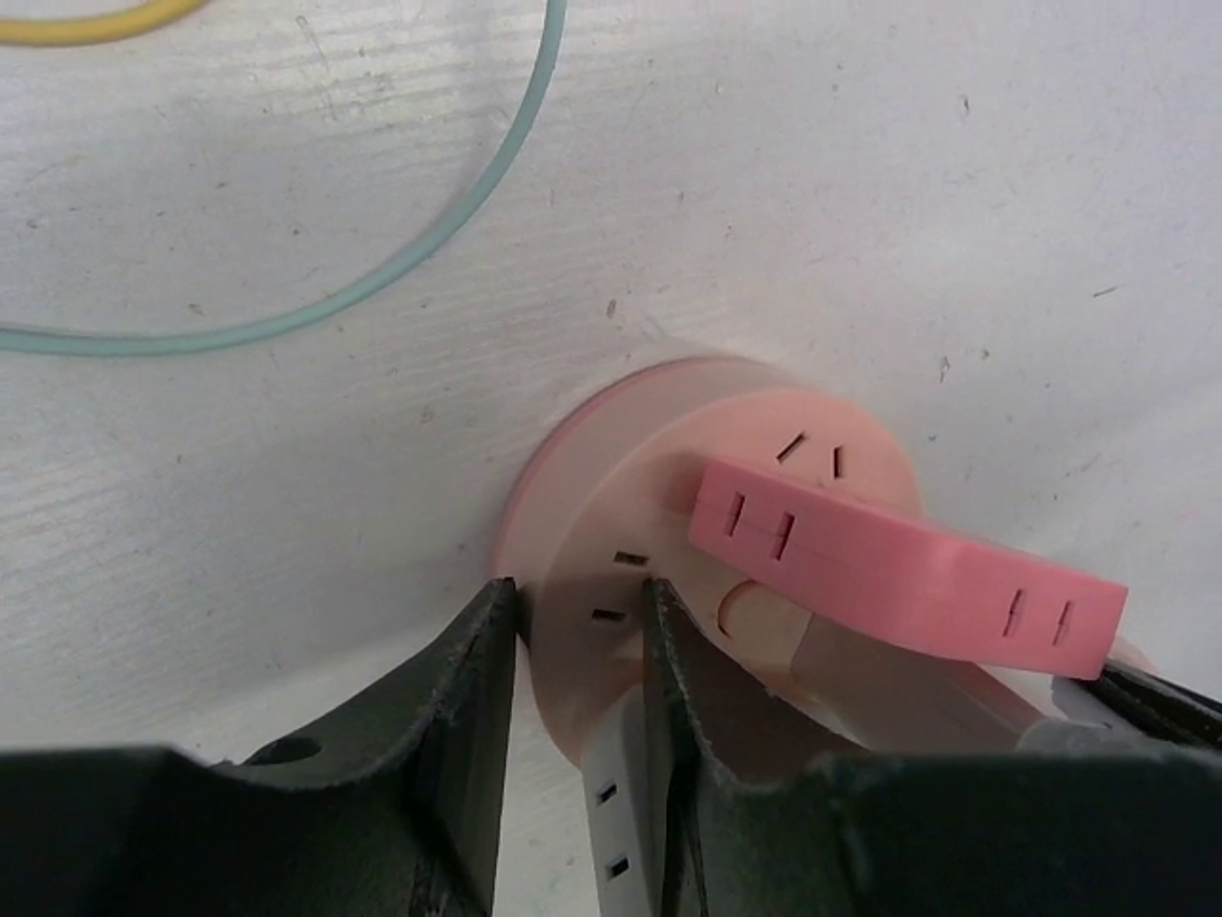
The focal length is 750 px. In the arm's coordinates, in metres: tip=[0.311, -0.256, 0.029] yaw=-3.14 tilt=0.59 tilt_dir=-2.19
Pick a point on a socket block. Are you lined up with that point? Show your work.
Socket block: pixel (629, 478)
Going straight down, the gripper lands at: (582, 587)
Error right in the picture ~ 0.009 m
Error up in the picture ~ 0.022 m
Picture right, in the arm's axes = (cos(yaw), sin(yaw)) = (cos(-3.14), sin(-3.14)) = (-1.000, -0.002)
Picture up, in the arm's axes = (-sin(yaw), cos(yaw)) = (0.002, -1.000)
Move = error right * picture right + error up * picture up = 0.009 * (-1.000, -0.002) + 0.022 * (0.002, -1.000) = (-0.009, -0.022) m
Goal = tip + move = (0.311, -0.256) + (-0.009, -0.022) = (0.302, -0.278) m
Length of the move = sqrt((-0.009)**2 + (-0.022)**2) = 0.024 m
Lined up (within 0.02 m)? 0.024 >= 0.02, so no
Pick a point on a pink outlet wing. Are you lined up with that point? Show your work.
Pink outlet wing: pixel (896, 554)
Going straight down, the gripper lands at: (582, 587)
Error right in the picture ~ 0.026 m
Error up in the picture ~ 0.029 m
Picture right, in the arm's axes = (cos(yaw), sin(yaw)) = (cos(-3.14), sin(-3.14)) = (-1.000, -0.002)
Picture up, in the arm's axes = (-sin(yaw), cos(yaw)) = (0.002, -1.000)
Move = error right * picture right + error up * picture up = 0.026 * (-1.000, -0.002) + 0.029 * (0.002, -1.000) = (-0.026, -0.029) m
Goal = tip + move = (0.311, -0.256) + (-0.026, -0.029) = (0.285, -0.285) m
Length of the move = sqrt((-0.026)**2 + (-0.029)**2) = 0.039 m
Lined up (within 0.02 m)? 0.039 >= 0.02, so no
